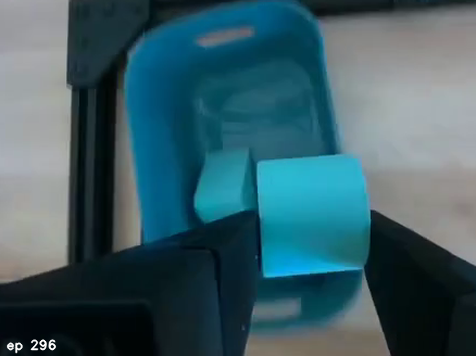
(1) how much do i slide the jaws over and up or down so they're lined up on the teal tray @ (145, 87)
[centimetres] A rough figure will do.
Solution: left by 9, then up by 3
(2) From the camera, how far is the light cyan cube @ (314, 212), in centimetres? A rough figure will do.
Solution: 10
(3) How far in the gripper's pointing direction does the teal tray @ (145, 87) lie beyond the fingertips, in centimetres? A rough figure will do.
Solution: 11
